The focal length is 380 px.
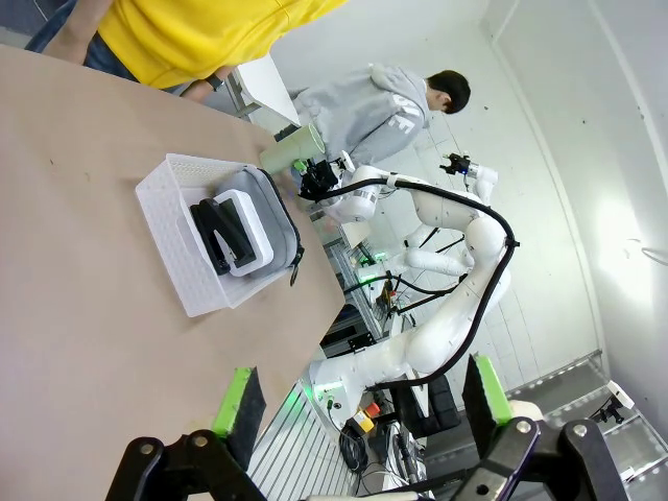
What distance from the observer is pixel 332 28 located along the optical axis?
259.6cm

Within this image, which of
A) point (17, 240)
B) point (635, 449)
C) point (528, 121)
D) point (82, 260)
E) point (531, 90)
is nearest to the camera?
point (17, 240)

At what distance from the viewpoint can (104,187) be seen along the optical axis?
40.8 centimetres

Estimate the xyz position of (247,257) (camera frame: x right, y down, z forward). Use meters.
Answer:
(-0.136, 0.002, 0.588)

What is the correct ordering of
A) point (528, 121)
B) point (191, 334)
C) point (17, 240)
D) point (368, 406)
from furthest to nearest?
point (528, 121) → point (368, 406) → point (191, 334) → point (17, 240)

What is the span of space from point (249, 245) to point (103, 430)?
0.369 meters

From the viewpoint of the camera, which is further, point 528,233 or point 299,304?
point 528,233

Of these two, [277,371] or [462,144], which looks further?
[462,144]

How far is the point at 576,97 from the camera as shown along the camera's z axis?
2.208m

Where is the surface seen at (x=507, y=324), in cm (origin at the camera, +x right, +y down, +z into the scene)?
(170.2, 66.4, 340.5)

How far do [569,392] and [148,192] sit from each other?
12.917 ft

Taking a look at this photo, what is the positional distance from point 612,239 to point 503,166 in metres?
1.196

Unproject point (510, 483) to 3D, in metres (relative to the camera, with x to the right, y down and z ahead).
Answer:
(0.038, 0.049, 0.065)

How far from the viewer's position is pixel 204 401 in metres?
0.434

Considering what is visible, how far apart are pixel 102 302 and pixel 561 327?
393.2 cm

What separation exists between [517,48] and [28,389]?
3.537 meters

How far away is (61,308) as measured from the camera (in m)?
0.295

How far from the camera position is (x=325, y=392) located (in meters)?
0.993

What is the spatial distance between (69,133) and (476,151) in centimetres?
338.1

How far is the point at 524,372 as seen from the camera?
3.432 m

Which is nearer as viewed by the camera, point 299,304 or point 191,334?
point 191,334

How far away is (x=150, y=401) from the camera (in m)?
0.356

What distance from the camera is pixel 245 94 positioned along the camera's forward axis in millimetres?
1195
